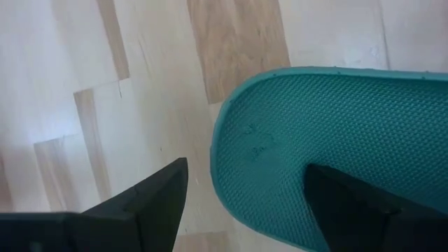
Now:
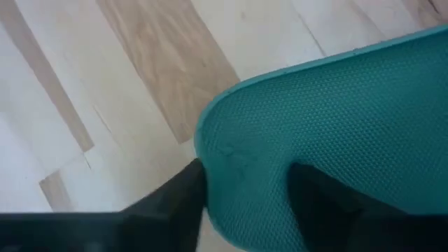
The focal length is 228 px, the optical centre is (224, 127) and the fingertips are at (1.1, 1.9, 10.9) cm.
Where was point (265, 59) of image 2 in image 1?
[322, 51]
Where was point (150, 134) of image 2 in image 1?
[183, 85]
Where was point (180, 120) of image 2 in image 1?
[216, 81]
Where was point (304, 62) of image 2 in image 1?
[364, 68]
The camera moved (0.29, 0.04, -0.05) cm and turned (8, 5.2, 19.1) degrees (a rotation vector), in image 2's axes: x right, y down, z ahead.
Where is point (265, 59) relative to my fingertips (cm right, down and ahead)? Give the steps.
Same point in image 1: (322, 51)
Lens distortion: small
With the camera's turn undone = (322, 51) rotated by (-8, -5.2, -19.1) degrees = (272, 64)
Parallax in x = 272 − 265 = 7 px, too small to triangulate
Depth ≈ 9.1 cm
Right of the camera = (x − centre x) × depth / focal length = (265 − 224) × 9.1 / 228 = 1.6 cm
Down from the camera = (y − centre y) × depth / focal length = (59 − 127) × 9.1 / 228 = -2.7 cm
Offset = (right, down, depth) − fingertips = (1.6, -2.7, 9.1) − (1.1, 1.9, 10.9) = (0.5, -4.6, -1.8) cm
Between the fingers? no
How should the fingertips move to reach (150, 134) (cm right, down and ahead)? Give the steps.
Same point in image 1: (183, 85)
Lens distortion: small
With the camera's turn undone = (183, 85) rotated by (-8, -5.2, -19.1) degrees = (156, 135)
Parallax in x = 156 − 150 = 6 px, too small to triangulate
Depth ≈ 9.5 cm
Right of the camera = (x − centre x) × depth / focal length = (150 − 224) × 9.5 / 228 = -3.1 cm
Down from the camera = (y − centre y) × depth / focal length = (134 − 127) × 9.5 / 228 = 0.3 cm
Offset = (right, down, depth) − fingertips = (-3.1, 0.3, 9.5) − (1.1, 1.9, 10.9) = (-4.2, -1.6, -1.4) cm
Between the fingers? no
